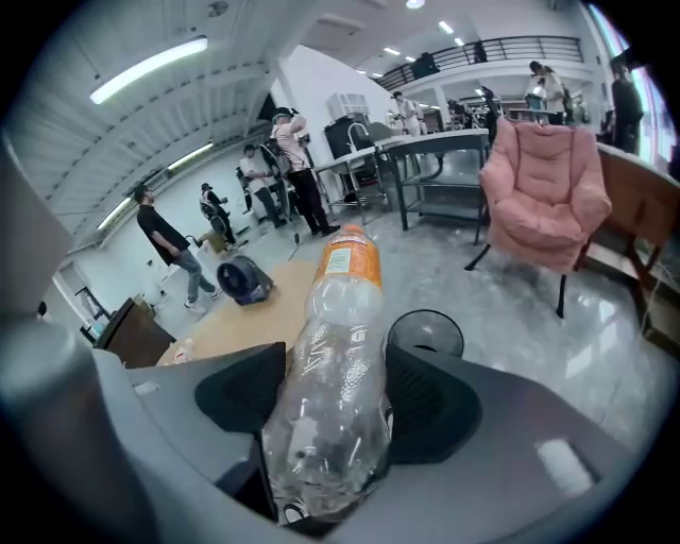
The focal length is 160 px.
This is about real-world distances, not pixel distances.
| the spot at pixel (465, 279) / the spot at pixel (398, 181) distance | 907 mm |
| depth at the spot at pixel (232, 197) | 4109 mm |
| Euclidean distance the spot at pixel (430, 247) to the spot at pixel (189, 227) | 5656 mm |
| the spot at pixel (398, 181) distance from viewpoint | 1175 mm |
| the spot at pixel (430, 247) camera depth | 1132 mm |
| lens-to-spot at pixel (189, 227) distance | 3605 mm |
